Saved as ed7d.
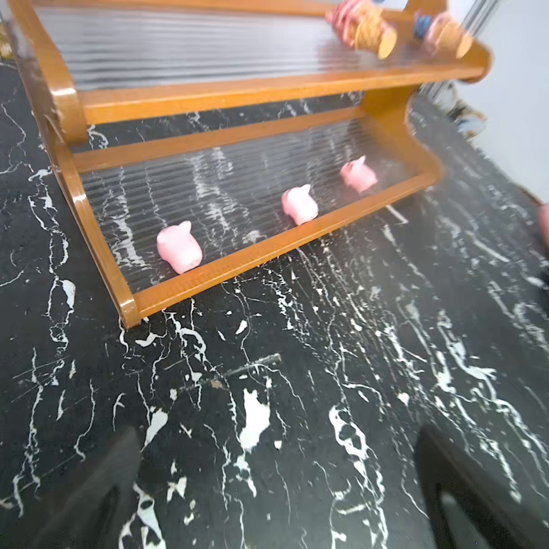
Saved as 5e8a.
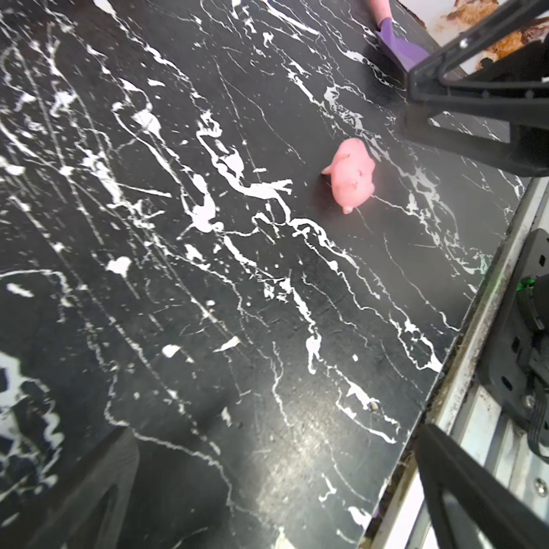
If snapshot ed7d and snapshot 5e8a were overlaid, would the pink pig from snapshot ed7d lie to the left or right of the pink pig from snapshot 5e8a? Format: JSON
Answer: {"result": "left"}
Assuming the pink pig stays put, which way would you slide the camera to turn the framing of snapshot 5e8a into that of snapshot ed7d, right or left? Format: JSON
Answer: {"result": "right"}
